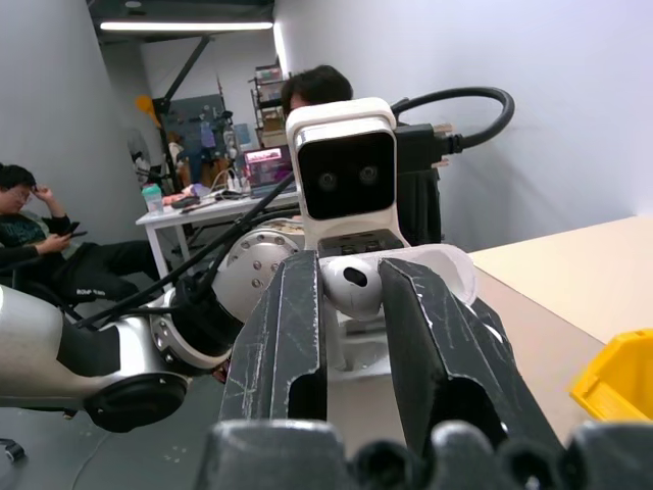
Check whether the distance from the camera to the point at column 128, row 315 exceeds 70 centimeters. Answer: No
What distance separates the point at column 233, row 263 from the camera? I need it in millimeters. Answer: The camera is 259 millimeters from the point at column 233, row 263.
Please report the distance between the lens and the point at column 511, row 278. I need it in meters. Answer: Estimated at 0.618 meters.
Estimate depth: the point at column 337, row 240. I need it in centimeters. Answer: Estimated at 17.8 centimeters.
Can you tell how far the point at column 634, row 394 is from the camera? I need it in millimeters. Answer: 307 millimeters, roughly.
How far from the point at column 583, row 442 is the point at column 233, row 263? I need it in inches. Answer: 9.1 inches
